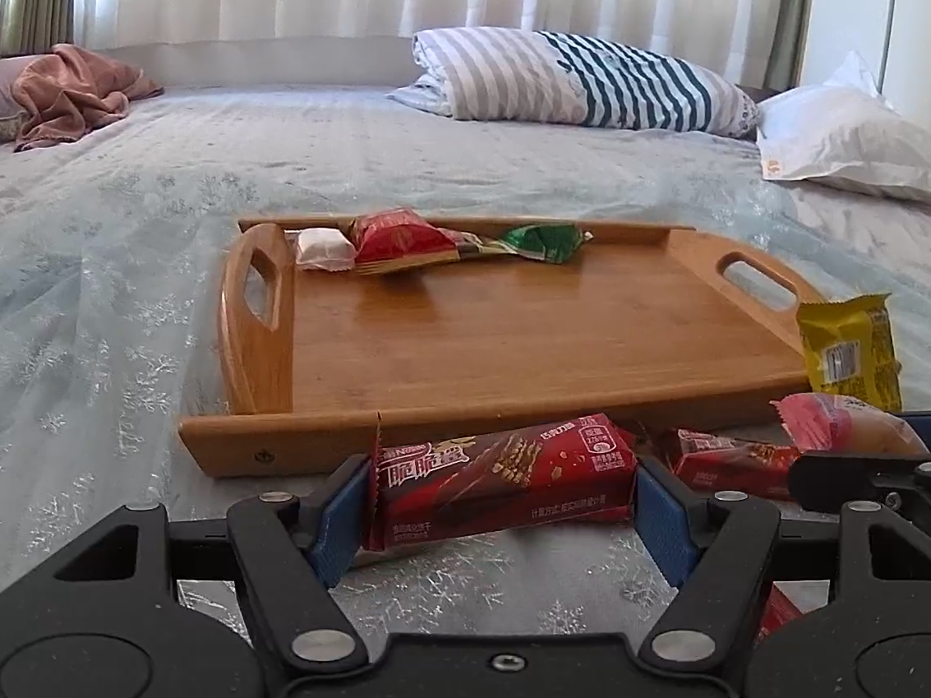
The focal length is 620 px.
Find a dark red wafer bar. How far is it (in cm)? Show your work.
Position in the image: (568, 470)
Opposite edges: (376, 495), (635, 464)
Size in pixels = √((635 - 376)² + (495 - 464)²) = 261 px
Actual size ≈ 6.3 cm
Depth = focal length × actual size / size in pixels = 620 × 6.3 / 261 = 15.0 cm
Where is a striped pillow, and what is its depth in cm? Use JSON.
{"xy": [481, 73], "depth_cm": 119.4}
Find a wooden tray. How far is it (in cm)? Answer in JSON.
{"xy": [636, 330], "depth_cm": 35.8}
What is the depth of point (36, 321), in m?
0.264
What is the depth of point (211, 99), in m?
1.226
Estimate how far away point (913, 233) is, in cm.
83.2
